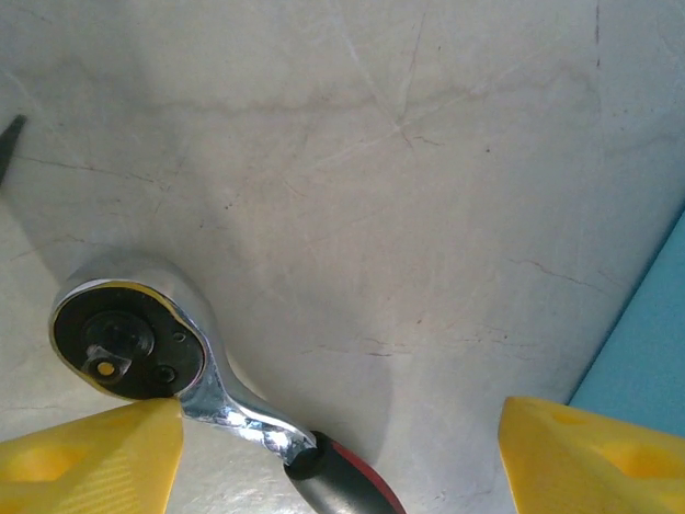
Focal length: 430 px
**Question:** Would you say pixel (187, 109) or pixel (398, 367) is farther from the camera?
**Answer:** pixel (398, 367)

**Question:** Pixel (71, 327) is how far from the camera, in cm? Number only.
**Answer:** 8

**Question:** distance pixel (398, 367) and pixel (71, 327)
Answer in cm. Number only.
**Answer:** 10

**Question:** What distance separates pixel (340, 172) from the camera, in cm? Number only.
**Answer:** 10

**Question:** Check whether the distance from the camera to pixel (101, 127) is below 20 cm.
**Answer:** Yes

